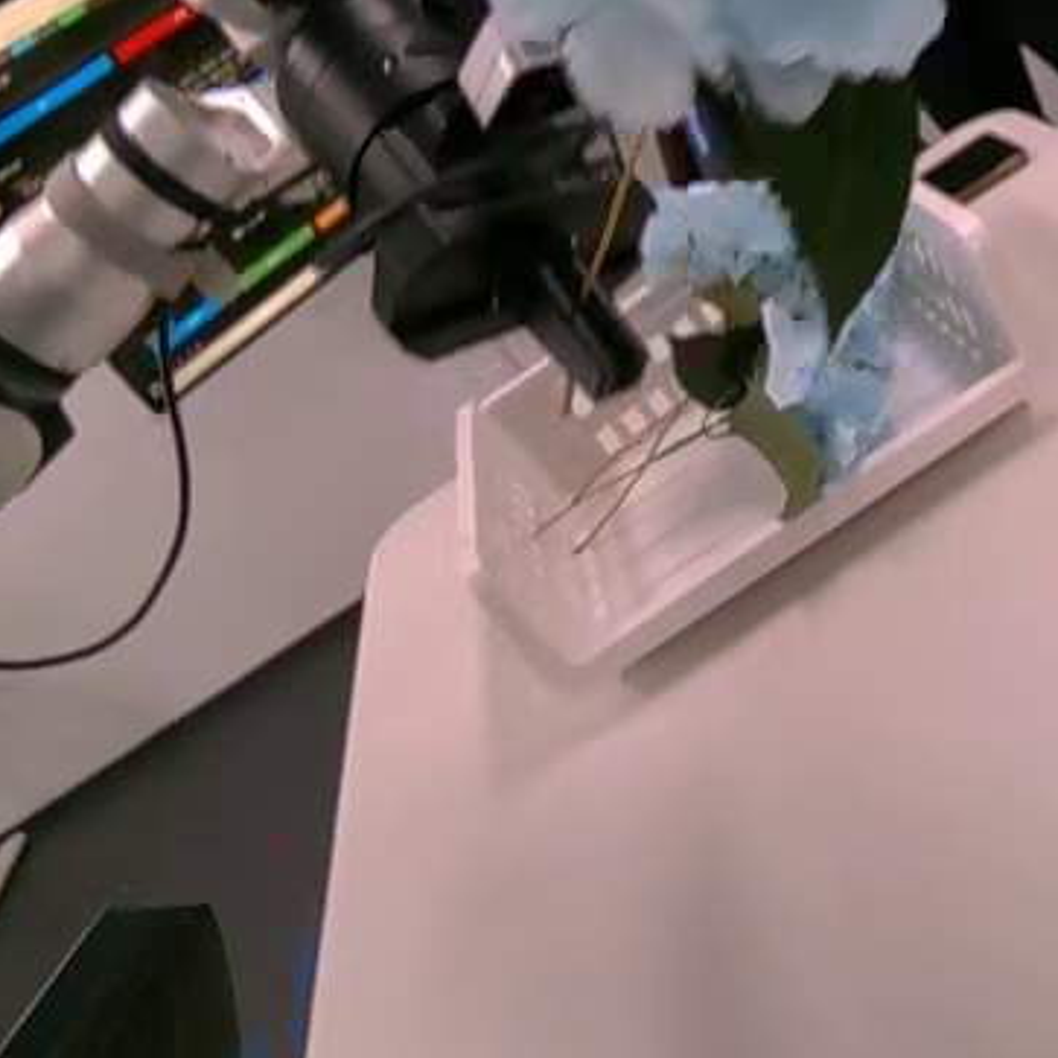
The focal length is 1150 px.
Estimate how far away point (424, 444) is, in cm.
265.1
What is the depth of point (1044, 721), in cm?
51.1
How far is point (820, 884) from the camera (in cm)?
51.2
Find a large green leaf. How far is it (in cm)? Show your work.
Pixel: (788, 447)
Endpoints: (747, 396), (811, 500)
Span in the image = sqrt((811 - 747)^2 + (500 - 396)^2) = 122 px
Real span: about 7.1 cm
Distance from the camera = focal length * real span / span in the image = 1150 * 7.1 / 122 = 66.9 cm
